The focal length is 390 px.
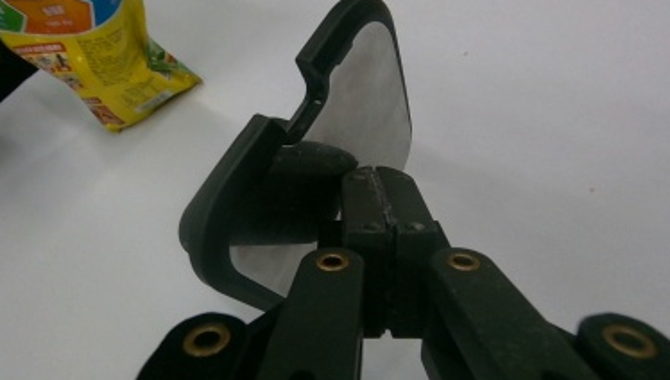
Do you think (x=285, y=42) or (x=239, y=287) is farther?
(x=285, y=42)

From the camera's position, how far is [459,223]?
0.216 m

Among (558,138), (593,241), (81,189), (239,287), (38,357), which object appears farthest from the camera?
(81,189)

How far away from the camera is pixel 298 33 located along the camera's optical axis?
346mm

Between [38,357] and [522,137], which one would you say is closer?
[522,137]

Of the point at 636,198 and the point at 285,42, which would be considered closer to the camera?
the point at 636,198

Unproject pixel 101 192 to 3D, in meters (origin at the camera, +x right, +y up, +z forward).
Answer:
(-0.197, -0.002, 0.331)

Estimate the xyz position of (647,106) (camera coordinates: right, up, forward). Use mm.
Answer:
(174, 47, 211)

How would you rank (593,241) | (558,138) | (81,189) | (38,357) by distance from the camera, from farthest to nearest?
(81,189)
(38,357)
(558,138)
(593,241)

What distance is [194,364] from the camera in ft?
0.175

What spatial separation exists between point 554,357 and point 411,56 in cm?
26.8

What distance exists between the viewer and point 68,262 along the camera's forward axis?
1.005ft

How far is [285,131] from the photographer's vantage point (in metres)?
0.114

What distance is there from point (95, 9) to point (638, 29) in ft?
1.155

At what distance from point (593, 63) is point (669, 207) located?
10.0 cm

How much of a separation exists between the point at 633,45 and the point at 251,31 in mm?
304

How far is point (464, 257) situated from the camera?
7.4 centimetres

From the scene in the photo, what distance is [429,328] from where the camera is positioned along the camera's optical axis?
7.7 cm

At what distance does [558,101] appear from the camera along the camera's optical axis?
0.757ft

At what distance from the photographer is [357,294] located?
64 millimetres

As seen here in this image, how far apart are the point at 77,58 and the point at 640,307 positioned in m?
0.376

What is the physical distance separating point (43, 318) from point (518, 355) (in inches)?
13.52

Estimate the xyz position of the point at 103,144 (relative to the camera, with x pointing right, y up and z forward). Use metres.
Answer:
(-0.214, 0.042, 0.360)
